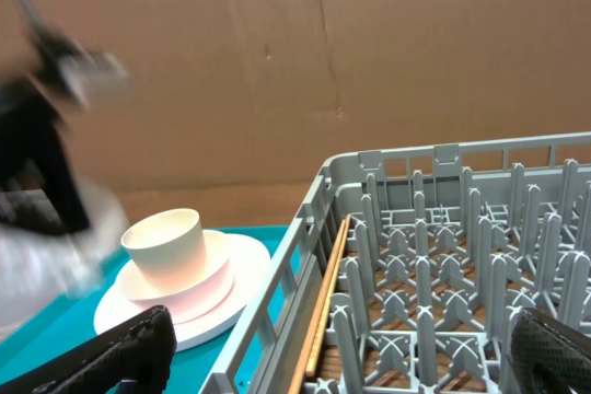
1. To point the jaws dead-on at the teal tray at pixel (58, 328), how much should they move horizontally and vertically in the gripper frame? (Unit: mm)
left by 312, down by 222
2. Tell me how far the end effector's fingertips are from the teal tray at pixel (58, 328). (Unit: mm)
440
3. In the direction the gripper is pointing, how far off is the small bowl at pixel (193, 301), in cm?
19.4
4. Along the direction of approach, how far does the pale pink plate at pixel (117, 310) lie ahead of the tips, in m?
0.209
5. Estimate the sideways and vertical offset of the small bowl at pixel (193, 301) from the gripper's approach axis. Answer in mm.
left by 144, down by 163
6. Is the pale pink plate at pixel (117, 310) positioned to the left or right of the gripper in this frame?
left
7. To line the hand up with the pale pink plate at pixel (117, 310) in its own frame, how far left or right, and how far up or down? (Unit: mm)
left by 234, down by 189
